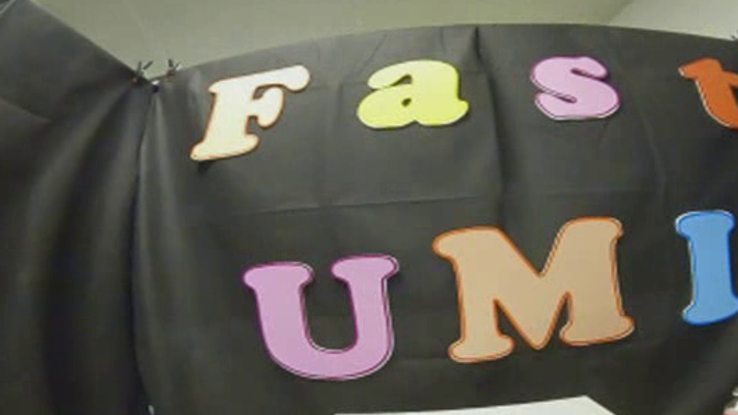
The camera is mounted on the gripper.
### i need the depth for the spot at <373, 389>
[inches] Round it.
27 inches.

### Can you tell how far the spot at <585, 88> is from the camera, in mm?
718 millimeters.

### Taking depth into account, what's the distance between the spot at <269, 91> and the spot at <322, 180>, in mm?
247 millimeters.

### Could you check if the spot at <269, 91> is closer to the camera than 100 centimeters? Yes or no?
Yes.

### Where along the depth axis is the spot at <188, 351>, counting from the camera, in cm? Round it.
75 centimeters.

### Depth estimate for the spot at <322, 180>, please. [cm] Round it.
77 centimeters.

